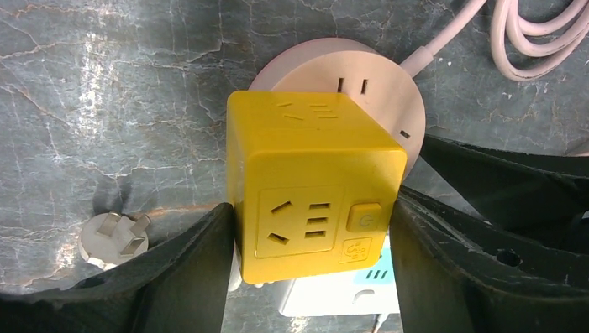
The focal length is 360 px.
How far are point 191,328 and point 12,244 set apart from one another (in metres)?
0.165

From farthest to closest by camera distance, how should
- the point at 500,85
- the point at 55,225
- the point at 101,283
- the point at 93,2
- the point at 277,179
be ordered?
the point at 500,85
the point at 55,225
the point at 93,2
the point at 277,179
the point at 101,283

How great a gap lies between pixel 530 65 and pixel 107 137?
0.259 m

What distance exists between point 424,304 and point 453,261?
0.069 feet

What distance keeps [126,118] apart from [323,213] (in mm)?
116

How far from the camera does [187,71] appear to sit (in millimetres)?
181

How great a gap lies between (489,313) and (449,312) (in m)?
0.020

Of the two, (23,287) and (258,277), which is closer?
(258,277)

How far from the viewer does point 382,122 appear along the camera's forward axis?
18.9cm

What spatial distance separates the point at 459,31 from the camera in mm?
207

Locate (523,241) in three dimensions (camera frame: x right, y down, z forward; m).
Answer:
(0.095, 0.031, 0.144)

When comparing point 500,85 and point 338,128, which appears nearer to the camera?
point 338,128

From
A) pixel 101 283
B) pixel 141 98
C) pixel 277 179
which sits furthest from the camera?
pixel 141 98

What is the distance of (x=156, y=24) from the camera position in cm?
16.8

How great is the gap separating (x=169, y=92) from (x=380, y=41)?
0.115 meters

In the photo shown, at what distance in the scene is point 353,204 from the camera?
0.432 ft

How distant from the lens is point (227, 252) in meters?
0.131

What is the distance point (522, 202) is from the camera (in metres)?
0.184

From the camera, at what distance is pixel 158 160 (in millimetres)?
200

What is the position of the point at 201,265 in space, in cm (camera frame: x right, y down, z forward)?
(-2.6, 2.7, 10.2)

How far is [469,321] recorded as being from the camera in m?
0.070

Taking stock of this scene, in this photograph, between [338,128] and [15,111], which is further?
[15,111]

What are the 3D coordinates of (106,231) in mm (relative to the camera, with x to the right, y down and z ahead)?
(-98, 34, 196)
